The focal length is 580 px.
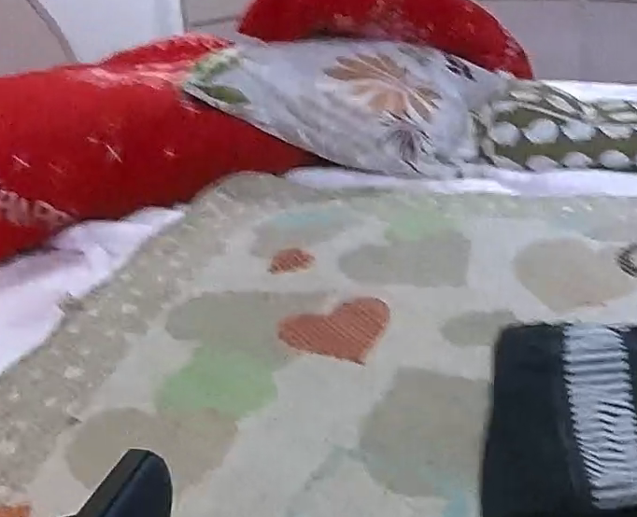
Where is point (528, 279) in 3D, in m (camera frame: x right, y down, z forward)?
(0.186, 0.018, 0.488)

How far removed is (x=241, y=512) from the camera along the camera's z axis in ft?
0.995

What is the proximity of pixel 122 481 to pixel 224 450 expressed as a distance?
26.9 centimetres

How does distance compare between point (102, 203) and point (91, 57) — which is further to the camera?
point (91, 57)

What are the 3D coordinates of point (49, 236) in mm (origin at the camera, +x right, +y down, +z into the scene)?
(-378, -34, 745)

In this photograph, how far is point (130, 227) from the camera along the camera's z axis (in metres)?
0.702

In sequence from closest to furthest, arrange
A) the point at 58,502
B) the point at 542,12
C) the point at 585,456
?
the point at 585,456, the point at 58,502, the point at 542,12

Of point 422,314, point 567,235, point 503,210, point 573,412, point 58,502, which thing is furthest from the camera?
point 503,210

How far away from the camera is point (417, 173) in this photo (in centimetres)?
76.0

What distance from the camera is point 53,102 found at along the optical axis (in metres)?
0.726

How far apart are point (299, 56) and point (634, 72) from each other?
1.630m

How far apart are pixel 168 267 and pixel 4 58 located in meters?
1.406

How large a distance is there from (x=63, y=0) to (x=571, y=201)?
6.036 feet

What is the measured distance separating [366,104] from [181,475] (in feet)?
1.878

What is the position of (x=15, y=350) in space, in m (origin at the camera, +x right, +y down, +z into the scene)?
(-0.307, 0.086, 0.514)

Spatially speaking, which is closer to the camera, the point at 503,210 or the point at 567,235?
the point at 567,235

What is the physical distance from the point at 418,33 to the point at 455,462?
804 mm

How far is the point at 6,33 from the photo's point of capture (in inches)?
60.00

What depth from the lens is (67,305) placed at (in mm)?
531

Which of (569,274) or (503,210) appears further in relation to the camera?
(503,210)

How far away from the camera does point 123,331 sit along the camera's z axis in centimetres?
50.0

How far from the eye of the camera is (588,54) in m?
1.880

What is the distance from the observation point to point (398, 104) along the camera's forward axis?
0.793 metres
